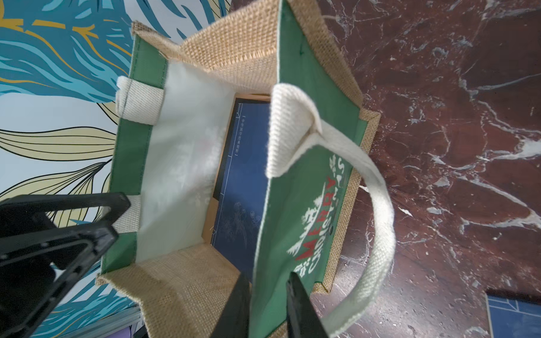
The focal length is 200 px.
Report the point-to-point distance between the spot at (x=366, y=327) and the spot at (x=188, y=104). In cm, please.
35.4 cm.
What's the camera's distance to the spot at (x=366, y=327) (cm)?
27.1 cm.
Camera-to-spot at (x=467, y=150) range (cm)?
22.6 cm.
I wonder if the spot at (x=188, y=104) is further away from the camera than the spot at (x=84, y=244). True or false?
True.
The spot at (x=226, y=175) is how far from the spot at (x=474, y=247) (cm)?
28.9 cm.
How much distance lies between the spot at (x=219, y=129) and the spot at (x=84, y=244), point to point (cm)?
18.8 cm.
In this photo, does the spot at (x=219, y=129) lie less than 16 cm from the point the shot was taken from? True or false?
False.
